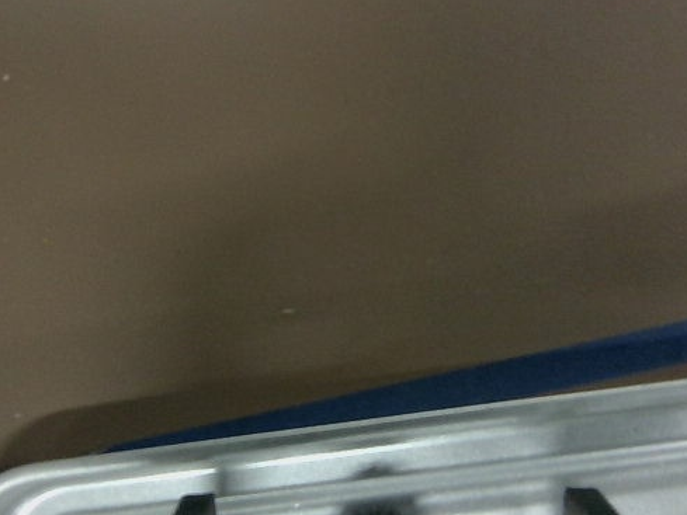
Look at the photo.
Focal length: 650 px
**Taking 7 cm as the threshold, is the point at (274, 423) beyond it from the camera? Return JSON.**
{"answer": true}

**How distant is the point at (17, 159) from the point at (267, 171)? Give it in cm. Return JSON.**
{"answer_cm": 6.4}

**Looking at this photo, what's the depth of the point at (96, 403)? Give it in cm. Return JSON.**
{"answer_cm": 16.1}

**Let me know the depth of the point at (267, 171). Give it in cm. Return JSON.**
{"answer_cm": 16.4}

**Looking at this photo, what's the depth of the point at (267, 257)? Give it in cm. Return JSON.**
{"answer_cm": 16.2}

